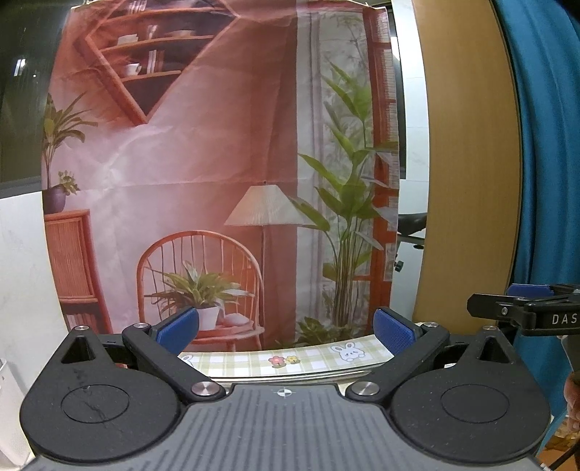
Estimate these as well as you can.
How much distance separates the camera from point (305, 320)? -> 930 mm
What's the range from the camera to the wooden panel seen at (467, 163)? -> 658 mm
Range to point (248, 271)? -> 838 mm
Tell me the distance from the camera to point (247, 259). -> 828 mm
Say the depth of the green checked cloth seen at (311, 356). -> 686 mm
Say the depth of point (462, 48). -> 553 mm
Range to point (476, 84)? -> 569 mm
